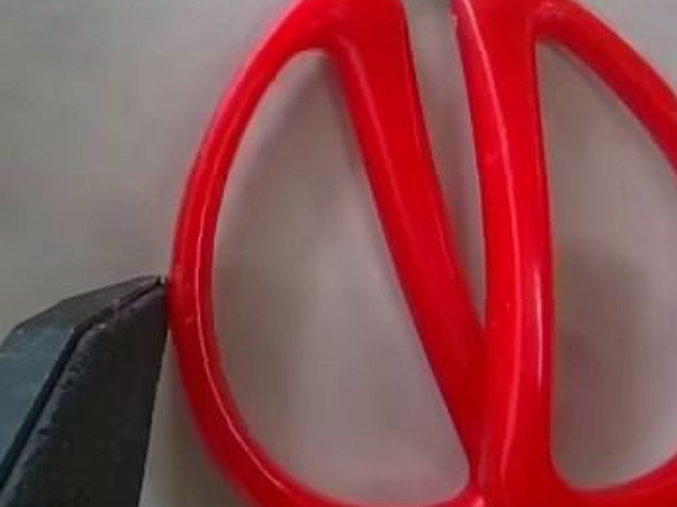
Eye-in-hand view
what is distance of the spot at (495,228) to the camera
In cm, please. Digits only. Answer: 9.9
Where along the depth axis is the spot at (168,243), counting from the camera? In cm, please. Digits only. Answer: 11.1
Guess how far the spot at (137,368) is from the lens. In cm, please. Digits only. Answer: 8.6
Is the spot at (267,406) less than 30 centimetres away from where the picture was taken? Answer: yes
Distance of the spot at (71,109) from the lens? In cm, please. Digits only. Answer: 10.8
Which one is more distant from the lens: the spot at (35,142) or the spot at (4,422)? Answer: spot at (35,142)
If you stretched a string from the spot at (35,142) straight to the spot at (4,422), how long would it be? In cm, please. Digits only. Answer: 5.3
